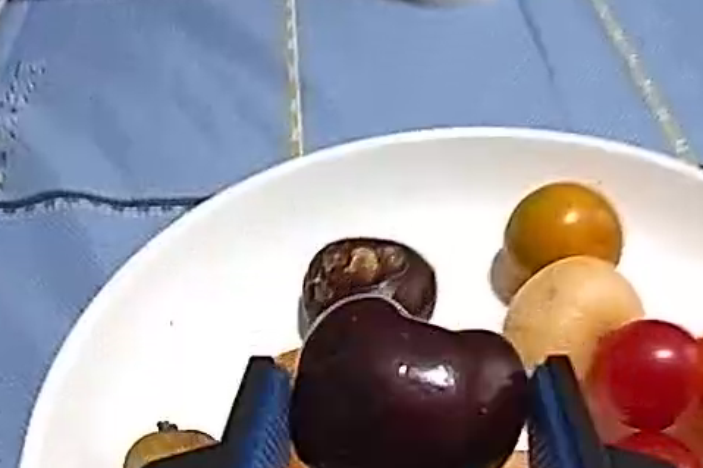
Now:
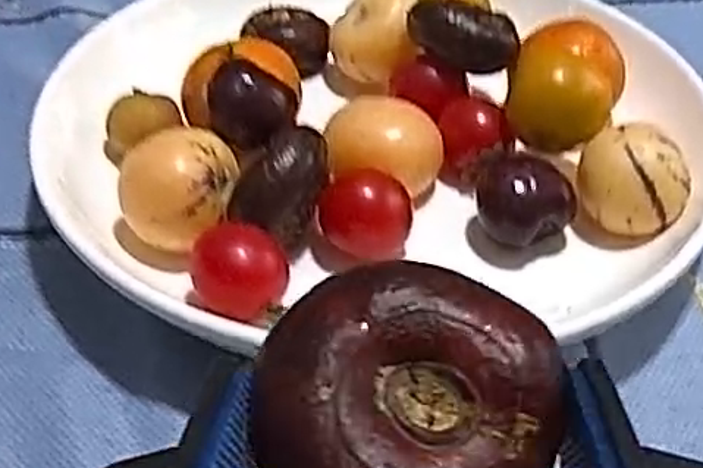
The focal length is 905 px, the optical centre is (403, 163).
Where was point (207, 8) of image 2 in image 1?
[255, 235]
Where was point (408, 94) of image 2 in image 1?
hidden
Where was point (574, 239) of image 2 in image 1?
out of view
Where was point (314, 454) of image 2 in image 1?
moved
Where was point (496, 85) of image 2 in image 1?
hidden
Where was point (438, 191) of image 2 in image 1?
out of view
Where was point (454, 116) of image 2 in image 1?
out of view
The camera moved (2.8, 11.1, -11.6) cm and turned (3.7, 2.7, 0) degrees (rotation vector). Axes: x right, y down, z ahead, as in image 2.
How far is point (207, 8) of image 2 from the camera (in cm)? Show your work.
In image 1: (255, 235)
Lens distortion: small
Without the rotation = (255, 235) rotated by (-3.7, -2.7, 0) degrees = (210, 295)
Shift in y = 295 - 8 = 287 px
Pixels from centre = 295 - 163 = 132 px
Depth = (focal length * move down - pixels from centre * move ahead) / shift = (905 * 11.1 - 132 * (-11.6)) / 287 = (10045.5 - (-1531.2)) / 287 = 11576.7 / 287 = 40.3 cm
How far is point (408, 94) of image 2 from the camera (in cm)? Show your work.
In image 1: hidden, so can't triangulate
Estimated depth ≈ 34.8 cm
